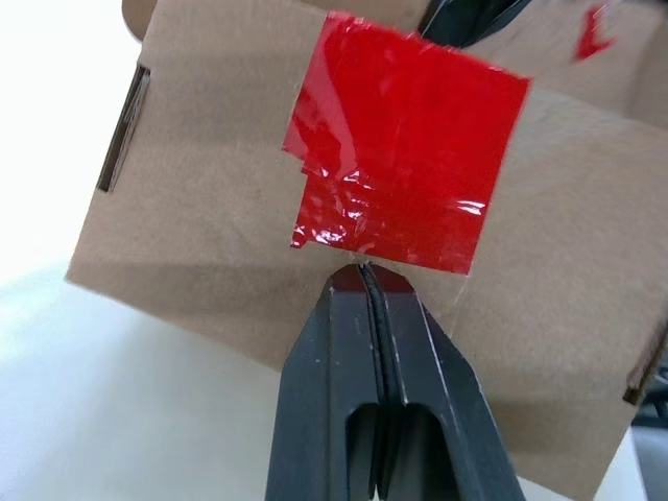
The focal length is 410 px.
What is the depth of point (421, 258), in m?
0.10
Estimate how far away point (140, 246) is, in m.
0.11
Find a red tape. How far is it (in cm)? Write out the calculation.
Pixel: (401, 184)
Edges: (289, 120), (493, 187)
Size in pixels = √((493 − 289)² + (187 − 120)²) = 215 px
True size ≈ 5.2 cm
Distance = focal length × true size / size in pixels = 410 × 5.2 / 215 = 9.9 cm
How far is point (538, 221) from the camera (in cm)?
10.0
